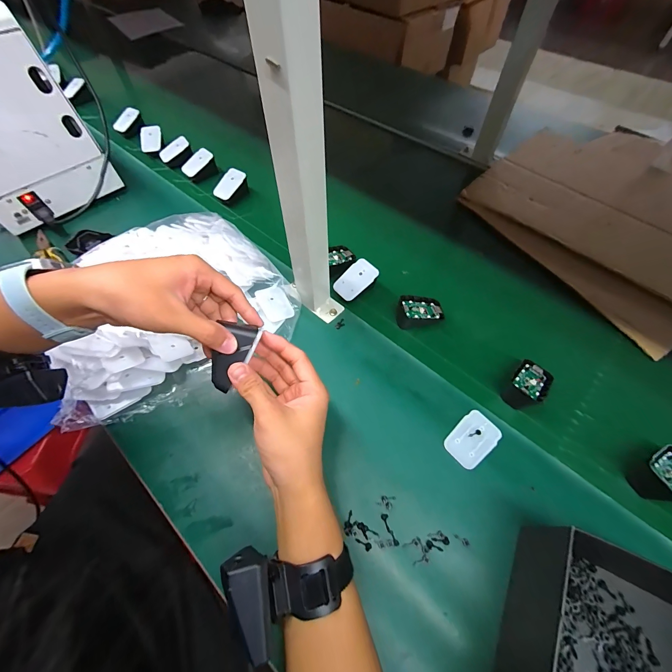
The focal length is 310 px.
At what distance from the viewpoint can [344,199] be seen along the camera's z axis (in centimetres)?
58.7

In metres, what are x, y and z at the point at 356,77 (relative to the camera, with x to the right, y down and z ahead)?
(0.069, -0.851, 1.015)

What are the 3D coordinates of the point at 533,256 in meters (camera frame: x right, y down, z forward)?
(0.355, -0.143, 0.554)

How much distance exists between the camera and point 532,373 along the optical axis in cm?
41.2

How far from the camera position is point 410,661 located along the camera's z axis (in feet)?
0.946

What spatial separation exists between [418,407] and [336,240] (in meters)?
0.323

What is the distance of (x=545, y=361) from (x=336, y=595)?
39.2cm

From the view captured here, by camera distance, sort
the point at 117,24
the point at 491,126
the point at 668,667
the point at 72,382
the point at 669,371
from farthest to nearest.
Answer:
the point at 117,24 → the point at 491,126 → the point at 669,371 → the point at 72,382 → the point at 668,667

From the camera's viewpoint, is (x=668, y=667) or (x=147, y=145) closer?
(x=668, y=667)

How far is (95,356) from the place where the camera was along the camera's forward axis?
392 mm

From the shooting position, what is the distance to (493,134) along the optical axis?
0.664 m

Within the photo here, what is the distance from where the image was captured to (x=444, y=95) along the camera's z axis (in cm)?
90.6

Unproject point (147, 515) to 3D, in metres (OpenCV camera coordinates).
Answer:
(-0.281, 0.268, 0.460)

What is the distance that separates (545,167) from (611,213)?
0.605 ft

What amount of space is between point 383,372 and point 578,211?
1.702 ft

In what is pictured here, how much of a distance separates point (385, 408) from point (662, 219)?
73.8 centimetres

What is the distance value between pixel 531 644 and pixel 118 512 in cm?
52.1

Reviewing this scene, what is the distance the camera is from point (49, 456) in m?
0.667

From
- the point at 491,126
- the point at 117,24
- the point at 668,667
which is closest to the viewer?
the point at 668,667

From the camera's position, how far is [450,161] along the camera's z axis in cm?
73.6

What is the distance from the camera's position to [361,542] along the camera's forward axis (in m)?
0.326

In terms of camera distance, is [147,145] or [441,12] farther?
[441,12]
